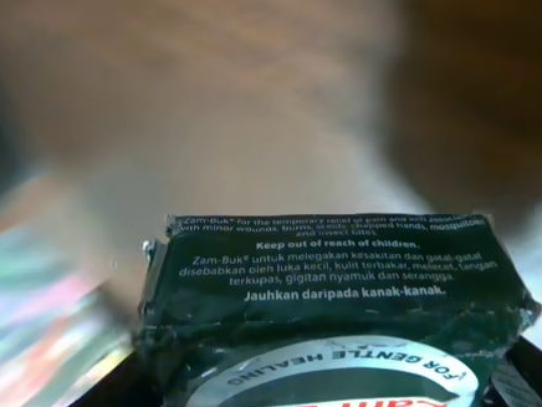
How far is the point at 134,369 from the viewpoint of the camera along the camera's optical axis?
71 millimetres

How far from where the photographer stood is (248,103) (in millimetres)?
140

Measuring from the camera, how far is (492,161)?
0.303 ft

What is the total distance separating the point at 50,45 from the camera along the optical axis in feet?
0.71

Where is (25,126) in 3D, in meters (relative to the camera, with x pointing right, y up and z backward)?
(-0.189, 0.060, -0.330)

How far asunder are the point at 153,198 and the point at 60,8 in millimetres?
106

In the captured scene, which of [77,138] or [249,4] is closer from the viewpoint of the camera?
[249,4]

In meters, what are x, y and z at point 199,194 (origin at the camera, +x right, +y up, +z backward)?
(-0.035, 0.004, -0.206)

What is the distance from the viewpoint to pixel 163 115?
0.599 feet

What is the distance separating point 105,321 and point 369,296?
0.63 meters

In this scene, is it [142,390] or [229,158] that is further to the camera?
[229,158]

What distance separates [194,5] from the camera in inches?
5.09

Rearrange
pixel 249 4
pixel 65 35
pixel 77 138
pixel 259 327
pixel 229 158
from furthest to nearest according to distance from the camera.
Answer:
pixel 77 138, pixel 65 35, pixel 229 158, pixel 249 4, pixel 259 327

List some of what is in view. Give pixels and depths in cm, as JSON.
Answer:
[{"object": "dark green box", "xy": [335, 311], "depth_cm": 5.8}]

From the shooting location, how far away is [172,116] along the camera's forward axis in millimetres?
178

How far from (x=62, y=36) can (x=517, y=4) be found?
0.20 m

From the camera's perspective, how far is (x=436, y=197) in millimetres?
110

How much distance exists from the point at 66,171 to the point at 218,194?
7.57 inches
